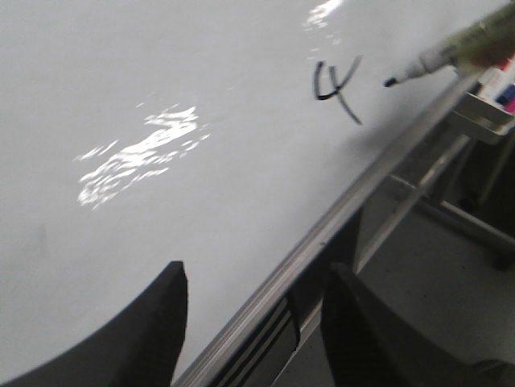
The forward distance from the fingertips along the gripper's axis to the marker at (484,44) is 13.7 centimetres.
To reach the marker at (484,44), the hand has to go right.
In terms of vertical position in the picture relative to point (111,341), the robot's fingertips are further up.
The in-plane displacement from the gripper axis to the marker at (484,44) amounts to 12.9 centimetres right and 6.3 centimetres up.
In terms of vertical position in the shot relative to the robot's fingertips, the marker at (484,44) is further up.
